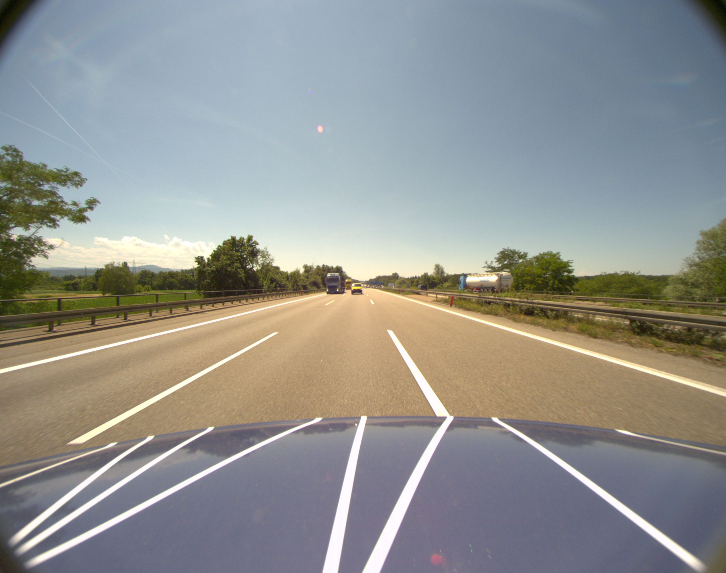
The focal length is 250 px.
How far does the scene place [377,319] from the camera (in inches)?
461

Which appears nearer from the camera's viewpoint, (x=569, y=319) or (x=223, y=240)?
(x=569, y=319)

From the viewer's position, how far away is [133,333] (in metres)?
9.44

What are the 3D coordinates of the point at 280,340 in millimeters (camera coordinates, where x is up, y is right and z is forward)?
(-1594, -2608, 7934)

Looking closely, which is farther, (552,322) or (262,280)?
(262,280)

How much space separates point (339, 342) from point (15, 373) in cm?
675

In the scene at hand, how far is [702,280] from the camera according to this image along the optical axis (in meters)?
26.9

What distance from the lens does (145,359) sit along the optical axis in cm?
604

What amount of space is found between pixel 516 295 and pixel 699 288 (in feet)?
109

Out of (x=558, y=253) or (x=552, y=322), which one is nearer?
(x=552, y=322)

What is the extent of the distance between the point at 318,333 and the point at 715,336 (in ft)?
31.6

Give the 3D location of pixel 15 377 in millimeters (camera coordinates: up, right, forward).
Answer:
(-1758, -6995, 5107)

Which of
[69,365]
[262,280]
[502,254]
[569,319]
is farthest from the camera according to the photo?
[502,254]

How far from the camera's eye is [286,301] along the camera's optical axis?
2668 centimetres

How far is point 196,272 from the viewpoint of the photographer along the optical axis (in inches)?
1438

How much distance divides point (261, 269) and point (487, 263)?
48.8 meters

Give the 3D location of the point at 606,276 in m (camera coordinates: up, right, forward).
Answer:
(3.11, 58.95, 62.01)

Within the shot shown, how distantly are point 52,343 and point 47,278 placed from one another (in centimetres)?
1010

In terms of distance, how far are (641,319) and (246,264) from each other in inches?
1687

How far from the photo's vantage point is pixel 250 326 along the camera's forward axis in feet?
35.4

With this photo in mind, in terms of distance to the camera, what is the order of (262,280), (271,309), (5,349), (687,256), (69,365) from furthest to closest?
1. (262,280)
2. (687,256)
3. (271,309)
4. (5,349)
5. (69,365)

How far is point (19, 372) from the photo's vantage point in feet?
16.9

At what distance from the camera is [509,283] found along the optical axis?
112 feet
